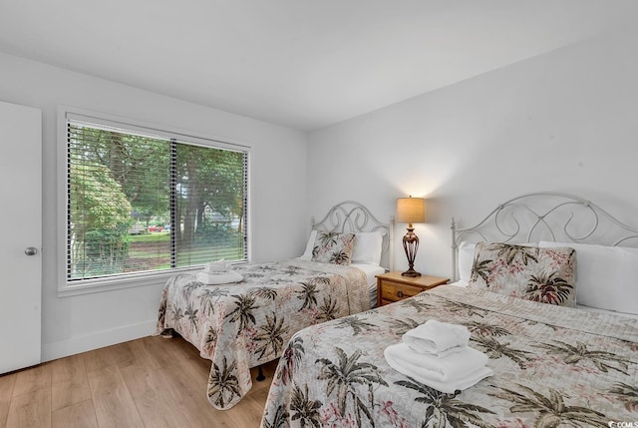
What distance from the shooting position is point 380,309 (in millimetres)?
1782

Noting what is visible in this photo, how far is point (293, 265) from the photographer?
3336mm

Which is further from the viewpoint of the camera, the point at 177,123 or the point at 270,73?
the point at 177,123

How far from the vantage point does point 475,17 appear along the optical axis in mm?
1957

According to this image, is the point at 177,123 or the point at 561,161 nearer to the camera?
the point at 561,161

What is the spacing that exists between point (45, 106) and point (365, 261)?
329cm

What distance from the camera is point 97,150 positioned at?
9.40ft

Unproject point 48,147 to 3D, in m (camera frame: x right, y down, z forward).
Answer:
(-2.27, -0.56, 2.57)

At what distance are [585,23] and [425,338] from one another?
2.40 meters

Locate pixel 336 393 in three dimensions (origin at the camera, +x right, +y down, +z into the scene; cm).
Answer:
(7, 69, 118)

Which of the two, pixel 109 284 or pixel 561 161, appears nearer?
pixel 561 161

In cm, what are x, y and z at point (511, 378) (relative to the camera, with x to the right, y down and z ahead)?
(66, 56, 104)

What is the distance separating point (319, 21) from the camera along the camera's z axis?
1997 mm

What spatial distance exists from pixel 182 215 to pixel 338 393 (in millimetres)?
2791

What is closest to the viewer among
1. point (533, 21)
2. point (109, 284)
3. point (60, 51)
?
point (533, 21)

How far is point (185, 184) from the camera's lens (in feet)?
11.2

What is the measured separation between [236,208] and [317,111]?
1548 mm

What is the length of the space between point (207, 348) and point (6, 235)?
178cm

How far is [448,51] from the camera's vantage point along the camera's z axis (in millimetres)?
2350

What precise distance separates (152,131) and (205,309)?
198 centimetres

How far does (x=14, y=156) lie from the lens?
2.36 meters

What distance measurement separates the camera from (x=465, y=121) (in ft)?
9.34

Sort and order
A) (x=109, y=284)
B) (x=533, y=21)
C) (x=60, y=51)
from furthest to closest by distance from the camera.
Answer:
1. (x=109, y=284)
2. (x=60, y=51)
3. (x=533, y=21)
